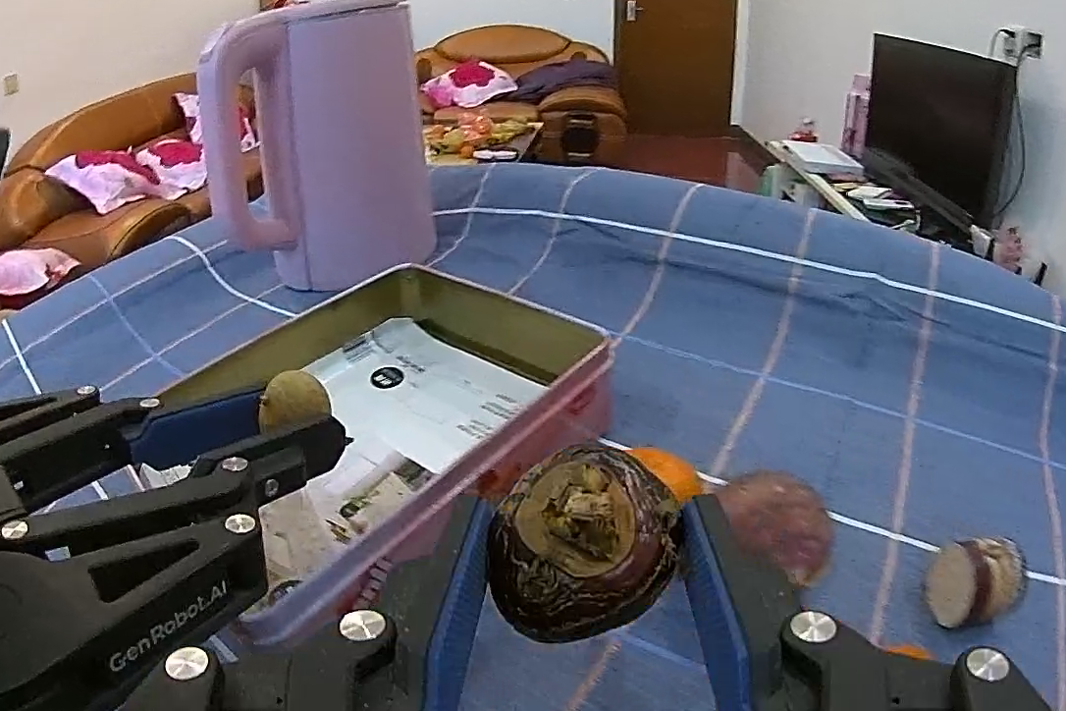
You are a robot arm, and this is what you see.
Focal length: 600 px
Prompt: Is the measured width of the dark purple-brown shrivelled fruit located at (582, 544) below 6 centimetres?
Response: Yep.

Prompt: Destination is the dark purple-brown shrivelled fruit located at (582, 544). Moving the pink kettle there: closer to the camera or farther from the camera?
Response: Closer.

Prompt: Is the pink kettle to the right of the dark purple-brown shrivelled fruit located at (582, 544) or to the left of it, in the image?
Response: Left.

